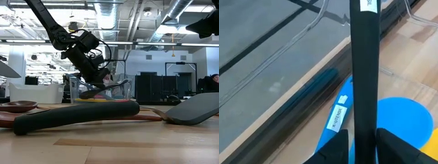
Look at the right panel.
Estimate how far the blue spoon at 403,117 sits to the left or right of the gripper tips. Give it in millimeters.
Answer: 38 millimeters right
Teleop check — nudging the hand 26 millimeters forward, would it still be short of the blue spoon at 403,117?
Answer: yes
